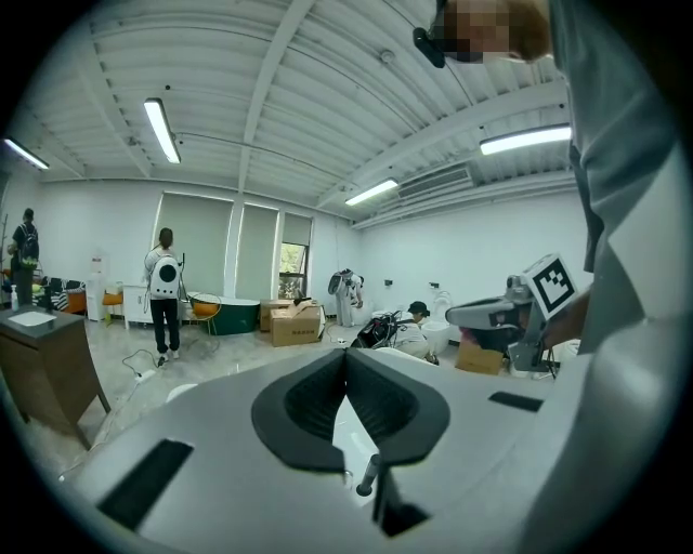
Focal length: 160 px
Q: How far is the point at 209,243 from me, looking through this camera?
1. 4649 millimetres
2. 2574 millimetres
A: 2. 2574 millimetres
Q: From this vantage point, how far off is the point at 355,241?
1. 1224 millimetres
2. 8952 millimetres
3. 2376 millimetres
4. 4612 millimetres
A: 4. 4612 millimetres
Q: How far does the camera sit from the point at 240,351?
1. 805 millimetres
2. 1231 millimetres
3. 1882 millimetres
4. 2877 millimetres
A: 3. 1882 millimetres
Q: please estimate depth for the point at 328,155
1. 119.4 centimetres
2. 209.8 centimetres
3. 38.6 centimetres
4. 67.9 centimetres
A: 2. 209.8 centimetres
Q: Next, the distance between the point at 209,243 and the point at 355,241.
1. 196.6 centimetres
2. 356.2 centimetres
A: 2. 356.2 centimetres
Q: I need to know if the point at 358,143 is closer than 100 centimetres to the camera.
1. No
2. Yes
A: 1. No
